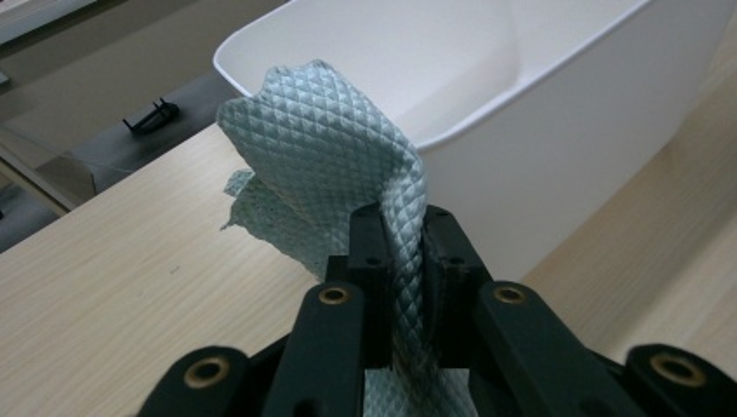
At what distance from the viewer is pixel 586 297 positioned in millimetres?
214

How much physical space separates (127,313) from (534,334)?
33.7 cm

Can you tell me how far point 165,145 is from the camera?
1915mm

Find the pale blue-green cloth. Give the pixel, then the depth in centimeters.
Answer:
[343,164], 9.9 centimeters

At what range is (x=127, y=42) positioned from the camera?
1390 millimetres

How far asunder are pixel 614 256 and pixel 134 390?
324mm

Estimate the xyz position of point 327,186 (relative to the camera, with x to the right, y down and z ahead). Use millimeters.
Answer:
(-11, -6, 105)

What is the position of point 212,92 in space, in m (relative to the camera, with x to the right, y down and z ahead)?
(-0.902, -0.674, 2.198)

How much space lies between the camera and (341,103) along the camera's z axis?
9.4cm

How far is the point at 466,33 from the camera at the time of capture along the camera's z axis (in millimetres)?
325

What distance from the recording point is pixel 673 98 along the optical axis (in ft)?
0.746

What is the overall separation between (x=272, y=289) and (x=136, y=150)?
2.065m

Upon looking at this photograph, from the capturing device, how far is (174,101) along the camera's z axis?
2258mm

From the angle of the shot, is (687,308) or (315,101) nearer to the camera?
(315,101)

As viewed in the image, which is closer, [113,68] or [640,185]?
[640,185]

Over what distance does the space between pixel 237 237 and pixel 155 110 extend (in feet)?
7.423

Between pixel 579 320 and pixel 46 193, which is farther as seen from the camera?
pixel 46 193

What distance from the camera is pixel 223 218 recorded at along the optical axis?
0.353 meters
